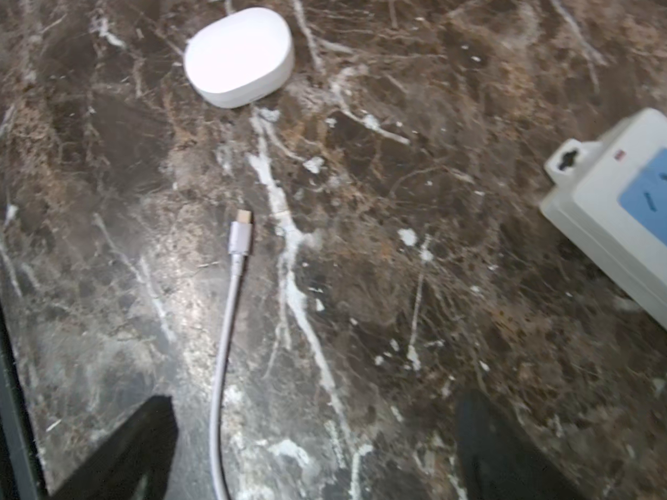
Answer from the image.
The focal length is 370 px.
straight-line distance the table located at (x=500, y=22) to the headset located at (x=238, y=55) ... 153 millimeters
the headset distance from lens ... 195 millimeters
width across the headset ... 59 millimeters
